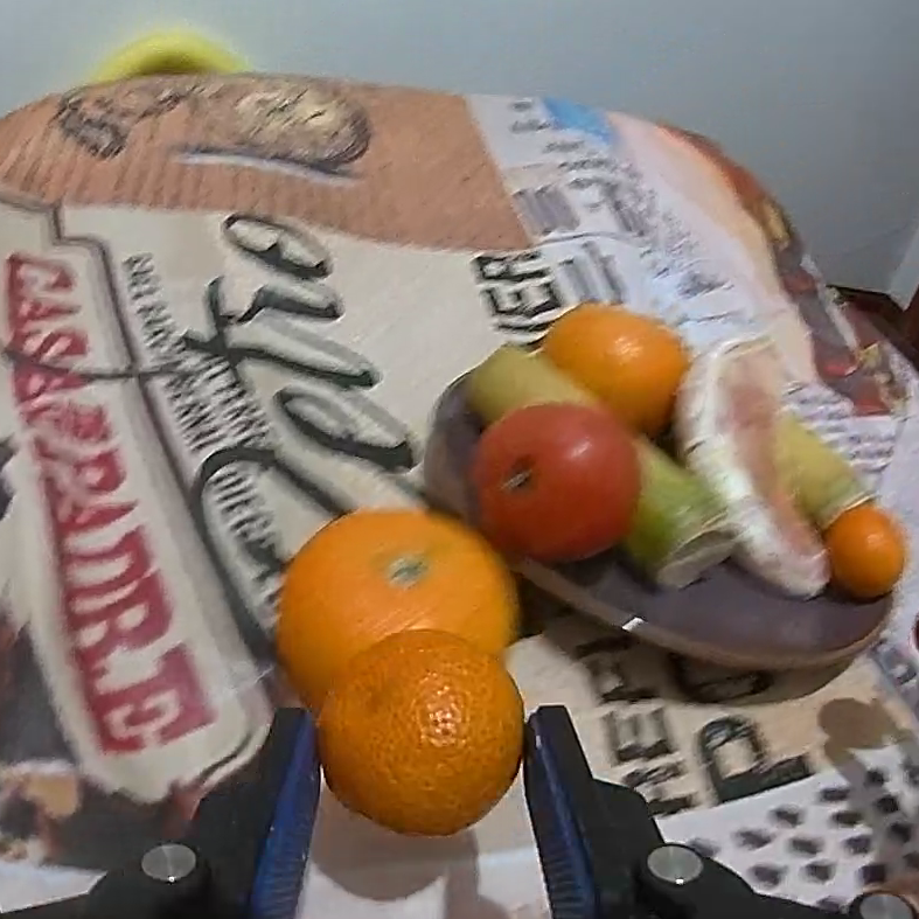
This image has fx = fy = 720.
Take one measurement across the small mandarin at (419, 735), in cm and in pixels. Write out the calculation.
Physical size: about 3.6 cm
Edges: (419, 628), (419, 835)
Size in the image = 835 - 628 = 207 px
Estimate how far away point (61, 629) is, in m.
0.18
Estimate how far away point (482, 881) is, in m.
0.17
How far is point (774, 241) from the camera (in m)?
0.47
